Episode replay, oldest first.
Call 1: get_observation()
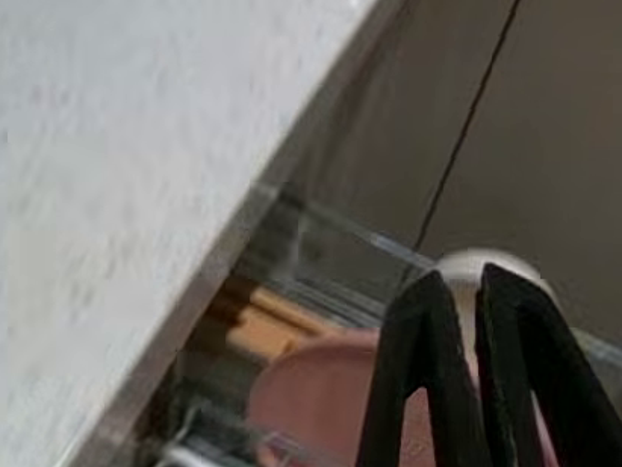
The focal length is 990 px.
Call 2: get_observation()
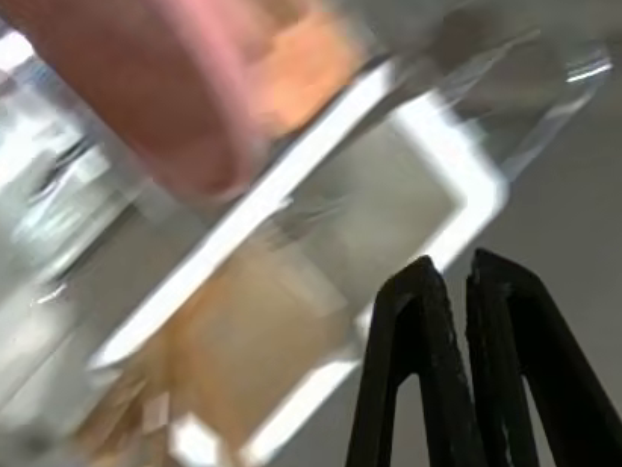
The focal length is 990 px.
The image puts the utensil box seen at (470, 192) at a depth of 42.4 cm.
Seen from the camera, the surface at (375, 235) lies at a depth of 43.3 cm.
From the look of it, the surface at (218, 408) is 39.5 cm from the camera.
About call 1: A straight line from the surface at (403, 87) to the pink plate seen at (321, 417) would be 27.0 cm long.
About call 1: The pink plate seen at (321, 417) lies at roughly 61.0 cm from the camera.
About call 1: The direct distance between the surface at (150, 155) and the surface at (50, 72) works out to 4.9 cm.
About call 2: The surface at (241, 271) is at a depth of 40.4 cm.
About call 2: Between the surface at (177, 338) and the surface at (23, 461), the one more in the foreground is the surface at (177, 338).
